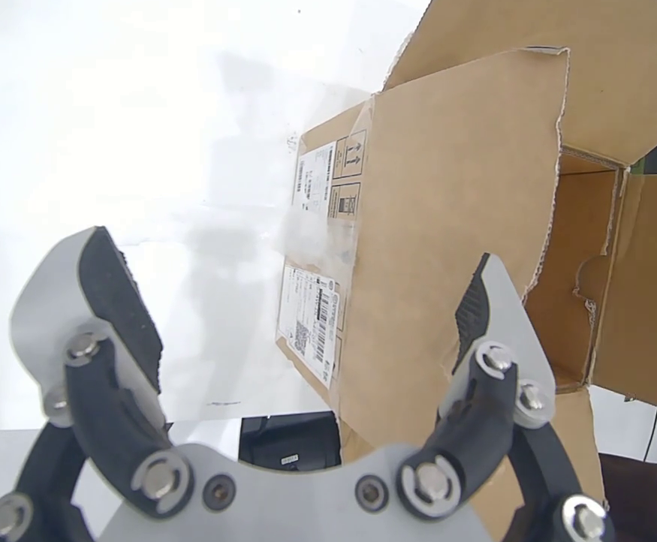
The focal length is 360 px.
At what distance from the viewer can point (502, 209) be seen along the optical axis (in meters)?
0.158

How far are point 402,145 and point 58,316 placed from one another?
190 millimetres

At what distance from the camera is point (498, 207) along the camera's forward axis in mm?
159

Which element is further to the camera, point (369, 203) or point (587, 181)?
point (587, 181)

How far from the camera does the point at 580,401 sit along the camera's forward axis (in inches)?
14.82

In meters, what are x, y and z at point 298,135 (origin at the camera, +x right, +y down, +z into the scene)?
(-0.033, -0.150, 0.385)

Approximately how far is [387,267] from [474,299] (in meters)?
0.107

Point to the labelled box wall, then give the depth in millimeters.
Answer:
(347, 176), 271 millimeters

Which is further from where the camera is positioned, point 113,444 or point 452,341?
point 452,341

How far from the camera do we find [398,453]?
68mm

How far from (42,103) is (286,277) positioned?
0.929 feet

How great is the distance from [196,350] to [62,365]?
316mm

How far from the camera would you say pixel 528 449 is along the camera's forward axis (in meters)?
0.085

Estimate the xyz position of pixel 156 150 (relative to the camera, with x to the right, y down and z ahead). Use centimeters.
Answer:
(-16.8, -11.7, 32.8)

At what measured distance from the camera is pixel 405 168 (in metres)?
0.209

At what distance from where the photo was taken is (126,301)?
99 millimetres

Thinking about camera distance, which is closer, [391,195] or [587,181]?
[391,195]

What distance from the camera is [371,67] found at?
407mm
